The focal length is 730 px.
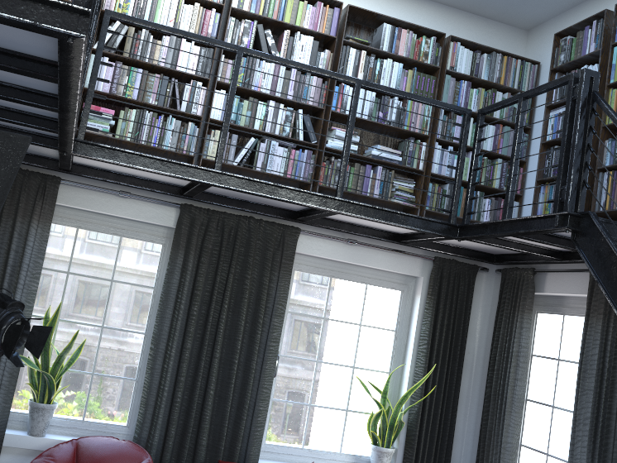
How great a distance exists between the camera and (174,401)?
520 cm

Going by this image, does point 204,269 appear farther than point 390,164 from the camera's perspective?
No

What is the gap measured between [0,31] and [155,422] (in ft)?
11.0

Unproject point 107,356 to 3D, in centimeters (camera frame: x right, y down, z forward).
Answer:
(-147, 92, 533)

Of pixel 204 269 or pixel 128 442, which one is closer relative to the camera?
pixel 128 442

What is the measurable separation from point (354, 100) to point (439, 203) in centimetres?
134

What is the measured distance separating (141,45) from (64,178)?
3.57 feet

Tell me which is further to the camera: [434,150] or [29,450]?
[434,150]

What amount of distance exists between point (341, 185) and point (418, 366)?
186 cm

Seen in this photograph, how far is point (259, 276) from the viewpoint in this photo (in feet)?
18.0

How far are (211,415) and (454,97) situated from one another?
312 cm

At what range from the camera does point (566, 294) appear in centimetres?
541

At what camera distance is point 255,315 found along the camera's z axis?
5.44m

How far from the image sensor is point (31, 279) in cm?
494

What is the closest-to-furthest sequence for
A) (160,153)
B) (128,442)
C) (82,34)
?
1. (82,34)
2. (128,442)
3. (160,153)

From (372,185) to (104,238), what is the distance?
206cm

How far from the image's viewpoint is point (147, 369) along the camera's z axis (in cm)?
524

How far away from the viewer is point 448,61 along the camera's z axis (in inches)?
234

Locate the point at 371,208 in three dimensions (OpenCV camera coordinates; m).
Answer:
(0.42, -0.15, 4.92)

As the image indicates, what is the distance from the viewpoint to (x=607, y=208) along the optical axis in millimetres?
4727

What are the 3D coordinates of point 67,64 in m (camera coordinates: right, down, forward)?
(-0.83, -0.58, 2.48)

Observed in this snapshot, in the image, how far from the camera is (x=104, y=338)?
5334mm

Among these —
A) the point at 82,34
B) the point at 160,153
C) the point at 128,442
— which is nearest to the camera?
the point at 82,34
